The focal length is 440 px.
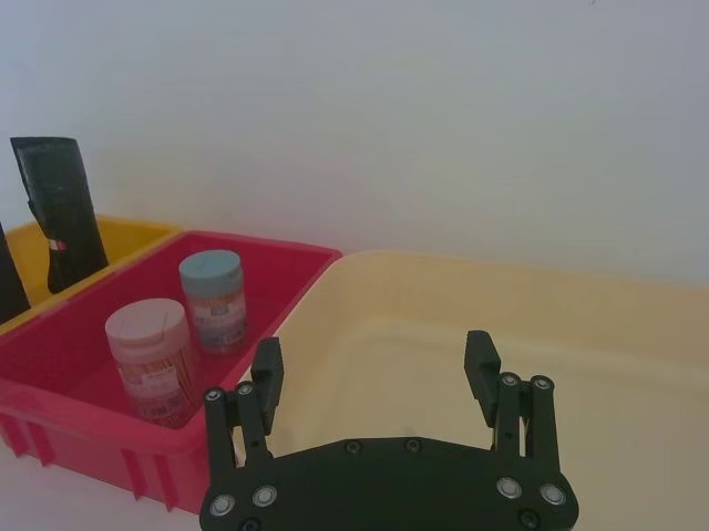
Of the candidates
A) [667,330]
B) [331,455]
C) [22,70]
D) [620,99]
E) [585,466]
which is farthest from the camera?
[22,70]

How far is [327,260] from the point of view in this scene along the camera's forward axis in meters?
0.399

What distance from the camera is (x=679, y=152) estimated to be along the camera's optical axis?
0.316 meters

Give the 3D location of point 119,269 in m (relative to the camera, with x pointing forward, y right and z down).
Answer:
(0.375, -0.206, 0.003)

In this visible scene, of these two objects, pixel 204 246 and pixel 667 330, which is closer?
pixel 667 330

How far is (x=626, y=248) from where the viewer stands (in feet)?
1.191

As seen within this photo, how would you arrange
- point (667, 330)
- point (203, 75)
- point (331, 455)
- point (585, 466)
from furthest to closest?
1. point (203, 75)
2. point (667, 330)
3. point (585, 466)
4. point (331, 455)

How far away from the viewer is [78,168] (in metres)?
0.392

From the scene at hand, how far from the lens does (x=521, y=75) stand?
0.331m

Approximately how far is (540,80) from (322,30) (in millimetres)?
183

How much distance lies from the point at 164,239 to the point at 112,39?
212mm

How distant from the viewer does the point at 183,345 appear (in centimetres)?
29.0

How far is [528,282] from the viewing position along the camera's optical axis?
369mm

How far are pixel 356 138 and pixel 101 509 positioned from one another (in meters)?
0.336

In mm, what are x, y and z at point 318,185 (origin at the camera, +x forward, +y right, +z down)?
(435, -38, -80)

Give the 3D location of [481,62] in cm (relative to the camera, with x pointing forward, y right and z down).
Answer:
(33.7, 9.7, -15.8)

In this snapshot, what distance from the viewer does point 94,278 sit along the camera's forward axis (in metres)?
0.358

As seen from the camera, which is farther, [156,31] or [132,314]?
[156,31]

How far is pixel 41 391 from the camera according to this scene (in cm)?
24.7

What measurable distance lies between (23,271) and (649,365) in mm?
613

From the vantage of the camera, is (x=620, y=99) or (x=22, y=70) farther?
(x=22, y=70)

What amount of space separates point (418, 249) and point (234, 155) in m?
0.211

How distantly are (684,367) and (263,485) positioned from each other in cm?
37.9
